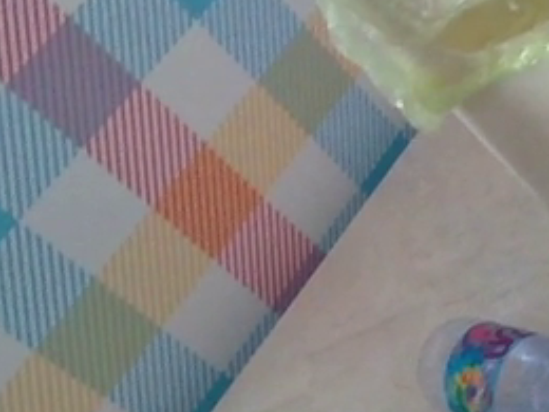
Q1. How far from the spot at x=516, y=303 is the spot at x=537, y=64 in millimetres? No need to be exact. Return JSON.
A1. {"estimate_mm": 300}

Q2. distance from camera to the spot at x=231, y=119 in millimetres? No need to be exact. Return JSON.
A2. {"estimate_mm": 898}

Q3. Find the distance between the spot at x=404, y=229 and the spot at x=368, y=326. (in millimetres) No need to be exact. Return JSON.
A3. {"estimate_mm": 118}

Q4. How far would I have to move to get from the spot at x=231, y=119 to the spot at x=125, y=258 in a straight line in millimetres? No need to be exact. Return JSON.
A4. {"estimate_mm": 180}

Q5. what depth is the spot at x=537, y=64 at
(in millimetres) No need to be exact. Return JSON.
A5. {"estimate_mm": 364}

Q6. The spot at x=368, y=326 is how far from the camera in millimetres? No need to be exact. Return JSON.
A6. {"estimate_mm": 745}

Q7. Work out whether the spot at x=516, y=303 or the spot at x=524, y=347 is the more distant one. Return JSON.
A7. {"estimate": "spot at x=516, y=303"}

